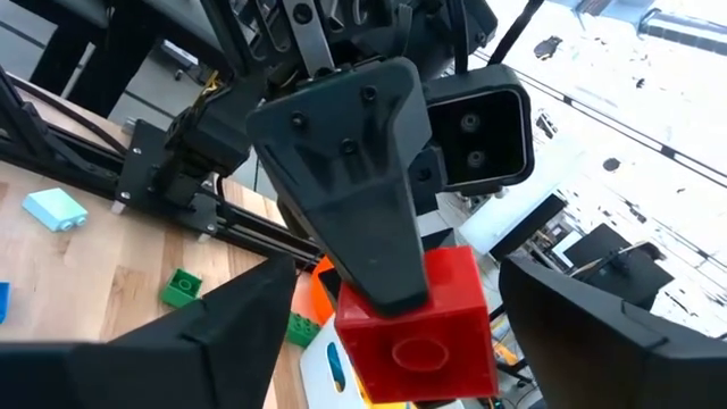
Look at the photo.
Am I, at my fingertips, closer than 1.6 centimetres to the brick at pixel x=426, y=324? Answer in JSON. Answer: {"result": false}
